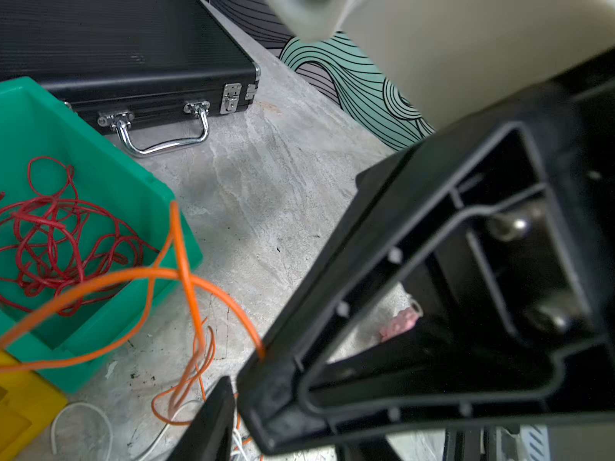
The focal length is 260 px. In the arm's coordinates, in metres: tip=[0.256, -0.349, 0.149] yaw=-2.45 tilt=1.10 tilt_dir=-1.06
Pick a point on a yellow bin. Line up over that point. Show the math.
Yellow bin: at (6, 407)
Going straight down, the gripper lands at: (279, 386)
Offset right in the picture ≈ -0.118 m
Offset up in the picture ≈ -0.001 m
Picture right, in the arm's axes = (cos(yaw), sin(yaw)) = (cos(-2.45), sin(-2.45)) = (-0.770, -0.638)
Picture up, in the arm's axes = (-sin(yaw), cos(yaw)) = (0.638, -0.770)
Move = offset right · picture right + offset up · picture up = -0.118 · (-0.770, -0.638) + (-0.001) · (0.638, -0.770) = (0.090, 0.076) m
New position = tip + move = (0.256, -0.349) + (0.090, 0.076) = (0.346, -0.273) m
Length of the move = √(0.090² + 0.076²) = 0.118 m
Lined up to begin with (within 0.02 m)? 0.118 ≥ 0.02, so no
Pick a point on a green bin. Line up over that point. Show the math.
Green bin: at (3, 123)
Going straight down, the gripper lands at: (279, 386)
Offset right in the picture ≈ -0.191 m
Offset up in the picture ≈ 0.166 m
Picture right, in the arm's axes = (cos(yaw), sin(yaw)) = (cos(-2.45), sin(-2.45)) = (-0.770, -0.638)
Picture up, in the arm's axes = (-sin(yaw), cos(yaw)) = (0.638, -0.770)
Move = offset right · picture right + offset up · picture up = -0.191 · (-0.770, -0.638) + 0.166 · (0.638, -0.770) = (0.253, -0.006) m
New position = tip + move = (0.256, -0.349) + (0.253, -0.006) = (0.509, -0.355) m
Length of the move = √(0.253² + (-0.006)²) = 0.253 m
Lined up to begin with (within 0.02 m)? 0.253 ≥ 0.02, so no
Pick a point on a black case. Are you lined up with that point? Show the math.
Black case: at (144, 56)
Going straight down, the gripper lands at: (279, 386)
Offset right in the picture ≈ -0.129 m
Offset up in the picture ≈ 0.300 m
Picture right, in the arm's axes = (cos(yaw), sin(yaw)) = (cos(-2.45), sin(-2.45)) = (-0.770, -0.638)
Picture up, in the arm's axes = (-sin(yaw), cos(yaw)) = (0.638, -0.770)
Move = offset right · picture right + offset up · picture up = -0.129 · (-0.770, -0.638) + 0.300 · (0.638, -0.770) = (0.291, -0.149) m
New position = tip + move = (0.256, -0.349) + (0.291, -0.149) = (0.547, -0.498) m
Length of the move = √(0.291² + (-0.149)²) = 0.327 m
Lined up (within 0.02 m)? 0.327 ≥ 0.02, so no
